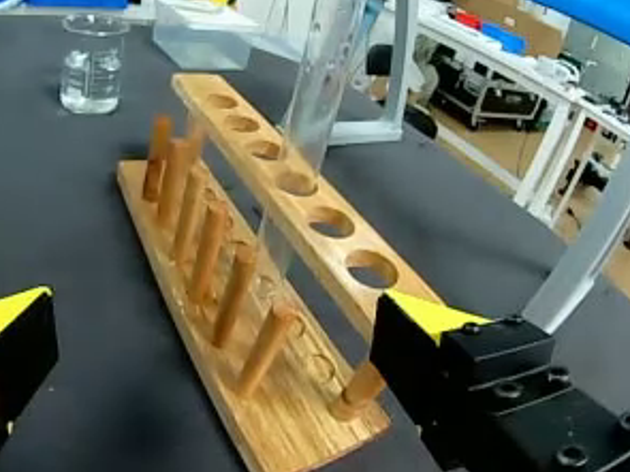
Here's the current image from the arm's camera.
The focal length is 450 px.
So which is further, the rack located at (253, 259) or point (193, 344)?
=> Point (193, 344) sits farther back.
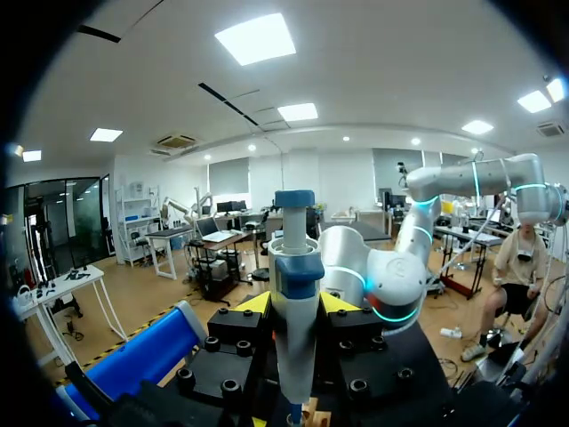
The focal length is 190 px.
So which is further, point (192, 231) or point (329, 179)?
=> Point (329, 179) sits farther back.
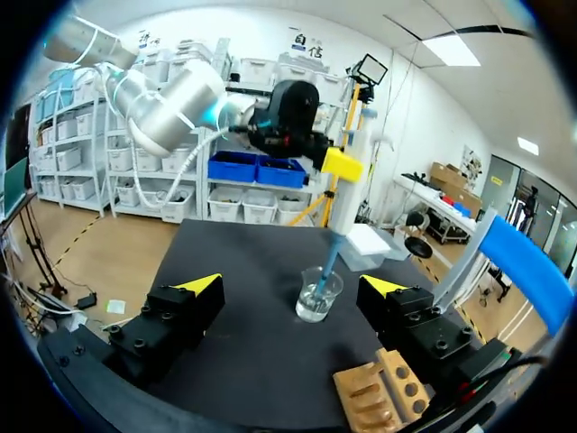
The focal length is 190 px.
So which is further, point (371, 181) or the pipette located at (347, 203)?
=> Point (371, 181) sits farther back.
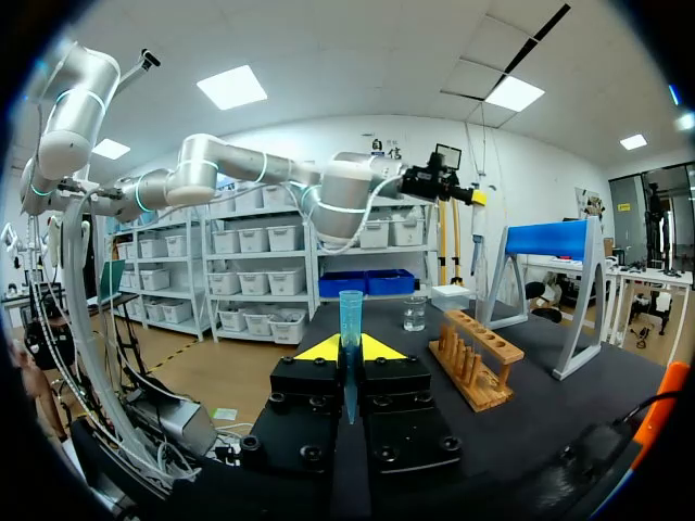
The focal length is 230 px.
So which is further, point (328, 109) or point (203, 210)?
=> Point (328, 109) sits farther back.
